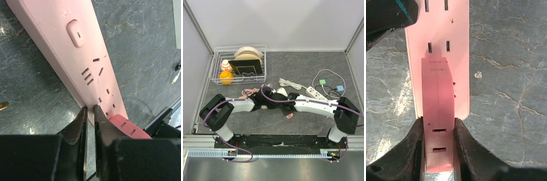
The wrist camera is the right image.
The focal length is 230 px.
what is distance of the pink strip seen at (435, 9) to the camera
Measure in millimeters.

147

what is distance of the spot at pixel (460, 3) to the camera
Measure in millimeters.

150

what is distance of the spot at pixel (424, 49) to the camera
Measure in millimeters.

157

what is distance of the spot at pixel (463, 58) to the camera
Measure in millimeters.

168

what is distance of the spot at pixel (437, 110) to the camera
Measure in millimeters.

118

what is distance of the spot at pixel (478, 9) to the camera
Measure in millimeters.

182

